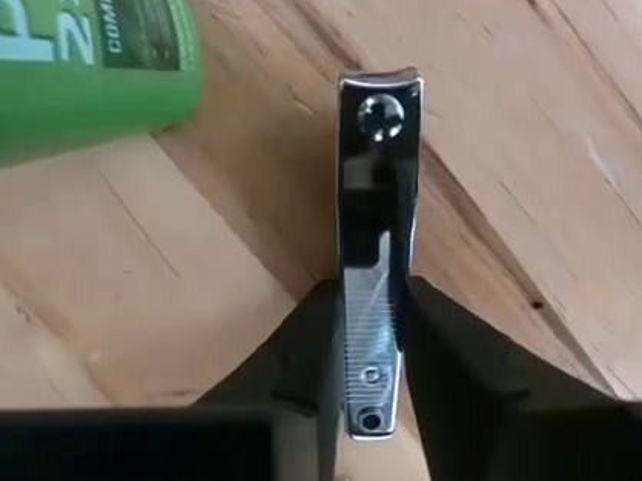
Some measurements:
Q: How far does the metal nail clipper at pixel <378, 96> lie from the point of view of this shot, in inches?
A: 3.1 inches
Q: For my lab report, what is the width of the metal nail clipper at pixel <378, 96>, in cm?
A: 1.3 centimeters
